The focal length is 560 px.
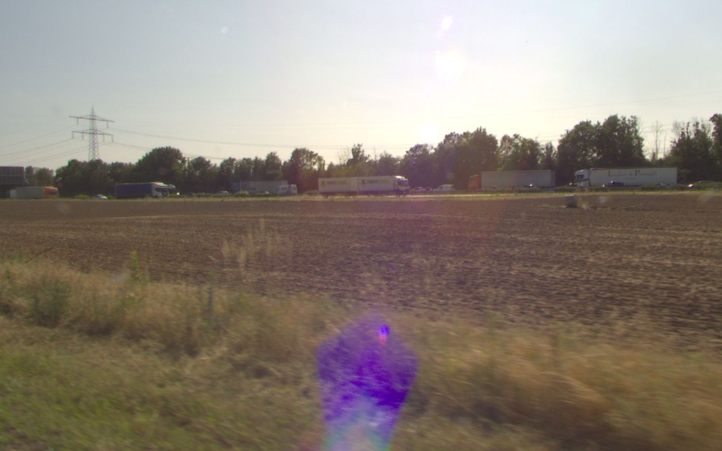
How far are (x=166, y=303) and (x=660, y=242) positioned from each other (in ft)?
46.7

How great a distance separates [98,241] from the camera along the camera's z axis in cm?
1997

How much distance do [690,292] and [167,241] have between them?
16.3 meters

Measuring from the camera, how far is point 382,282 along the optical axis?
1095cm

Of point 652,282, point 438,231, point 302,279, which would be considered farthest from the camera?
point 438,231

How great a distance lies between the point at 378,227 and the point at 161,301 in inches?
628

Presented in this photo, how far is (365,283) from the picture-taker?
11029 mm

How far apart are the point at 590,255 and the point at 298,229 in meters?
12.3

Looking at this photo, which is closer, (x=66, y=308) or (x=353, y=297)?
(x=66, y=308)

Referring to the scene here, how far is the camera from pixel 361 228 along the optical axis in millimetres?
22438

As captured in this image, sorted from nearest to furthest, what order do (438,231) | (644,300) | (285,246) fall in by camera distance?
(644,300)
(285,246)
(438,231)

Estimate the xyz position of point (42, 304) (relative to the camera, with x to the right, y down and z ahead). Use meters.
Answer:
(-3.93, 0.93, 7.32)

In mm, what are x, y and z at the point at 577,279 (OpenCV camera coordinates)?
(4173, 999, 10550)

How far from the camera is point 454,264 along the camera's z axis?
41.9 ft

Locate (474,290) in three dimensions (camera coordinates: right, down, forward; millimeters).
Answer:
(2053, 1123, 10065)

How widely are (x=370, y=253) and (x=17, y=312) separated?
8.77m

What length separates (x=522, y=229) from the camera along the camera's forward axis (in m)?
20.4

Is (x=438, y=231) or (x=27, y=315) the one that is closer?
(x=27, y=315)

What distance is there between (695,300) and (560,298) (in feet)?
6.79

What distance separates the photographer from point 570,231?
63.6 ft

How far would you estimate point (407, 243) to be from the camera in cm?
1720

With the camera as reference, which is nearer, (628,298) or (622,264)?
(628,298)

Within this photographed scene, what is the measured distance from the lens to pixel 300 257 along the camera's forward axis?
48.7 feet
